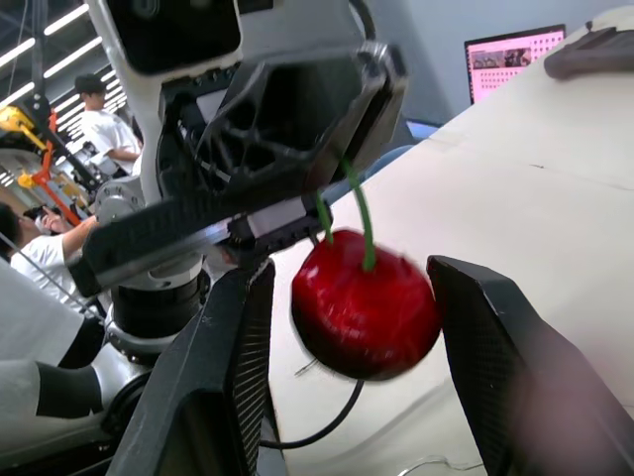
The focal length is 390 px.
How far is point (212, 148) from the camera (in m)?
0.105
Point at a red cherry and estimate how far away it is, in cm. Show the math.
Pixel: (369, 324)
Opposite edges: (300, 270), (428, 351)
Apparent size = sqrt((428 - 300)^2 + (351 - 270)^2) = 151 px
Real size ≈ 3.4 cm
Depth = focal length * real size / apparent size = 390 * 3.4 / 151 = 8.8 cm
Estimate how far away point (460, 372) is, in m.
0.077
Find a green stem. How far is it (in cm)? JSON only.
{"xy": [370, 253], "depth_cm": 8.4}
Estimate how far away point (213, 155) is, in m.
0.106
